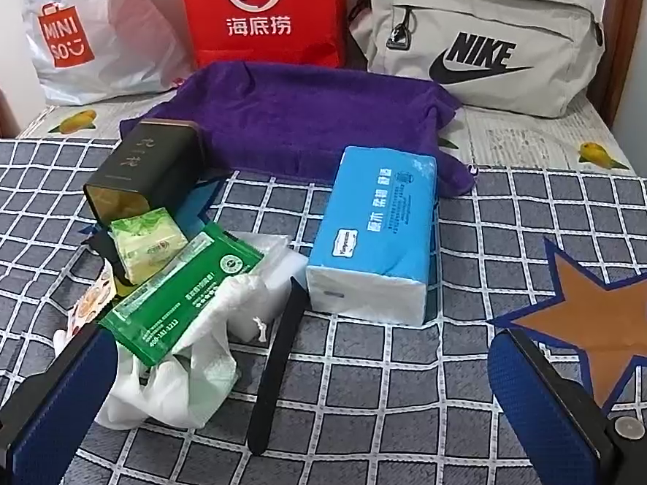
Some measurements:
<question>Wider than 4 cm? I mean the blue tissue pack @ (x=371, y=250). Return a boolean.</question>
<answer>true</answer>
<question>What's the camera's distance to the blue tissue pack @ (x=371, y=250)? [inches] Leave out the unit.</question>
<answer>12.7</answer>
